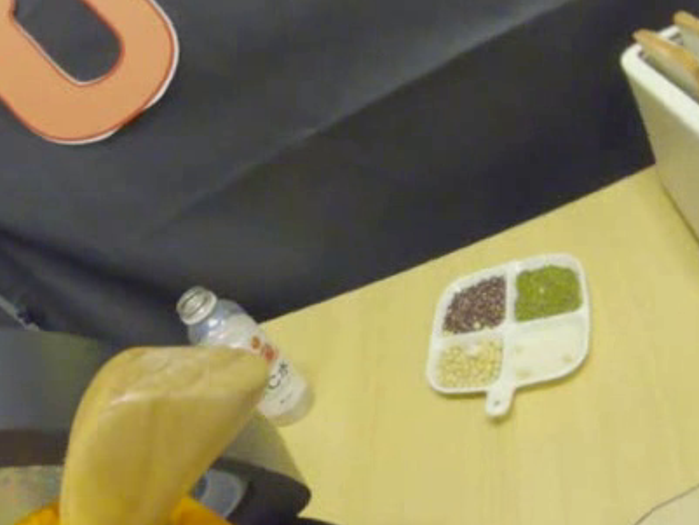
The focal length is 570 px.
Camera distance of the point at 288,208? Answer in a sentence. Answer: The depth of the point at 288,208 is 72.5 centimeters.
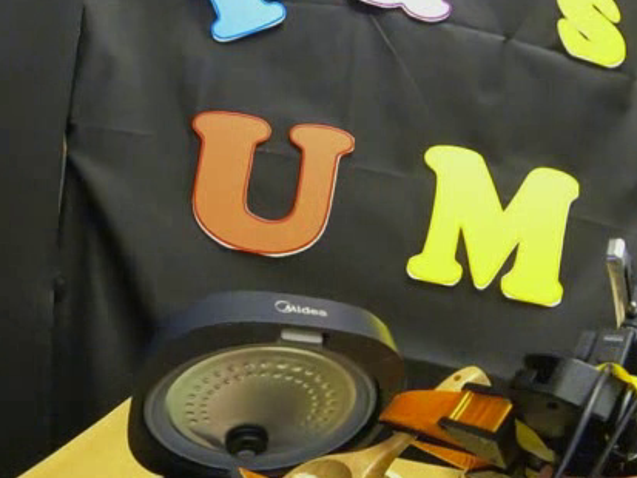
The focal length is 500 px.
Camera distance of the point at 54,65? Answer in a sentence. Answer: The depth of the point at 54,65 is 86.6 centimeters.
